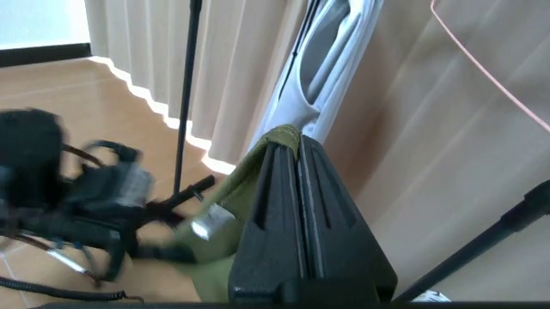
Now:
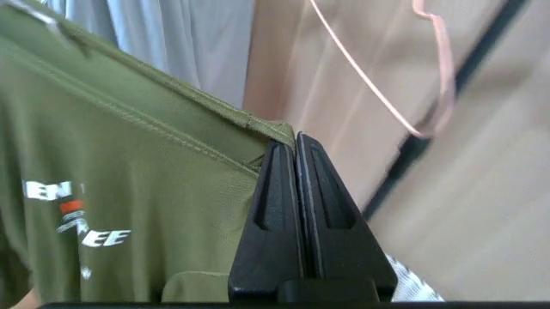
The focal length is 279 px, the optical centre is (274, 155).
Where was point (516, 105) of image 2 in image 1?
out of view
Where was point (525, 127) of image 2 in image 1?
out of view
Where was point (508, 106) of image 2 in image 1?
out of view
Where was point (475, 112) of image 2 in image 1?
out of view
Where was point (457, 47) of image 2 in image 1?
out of view
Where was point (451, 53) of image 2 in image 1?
out of view
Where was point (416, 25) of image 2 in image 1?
out of view
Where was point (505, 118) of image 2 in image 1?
out of view
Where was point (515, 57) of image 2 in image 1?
out of view
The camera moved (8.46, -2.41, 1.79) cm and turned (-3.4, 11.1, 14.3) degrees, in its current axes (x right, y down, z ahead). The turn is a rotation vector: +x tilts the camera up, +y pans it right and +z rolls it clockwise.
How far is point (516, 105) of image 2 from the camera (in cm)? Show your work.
In image 1: out of view, so can't triangulate
Estimated depth ~ 55.7 cm
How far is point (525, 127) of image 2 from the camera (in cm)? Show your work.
In image 1: out of view, so can't triangulate
Estimated depth ~ 57.6 cm
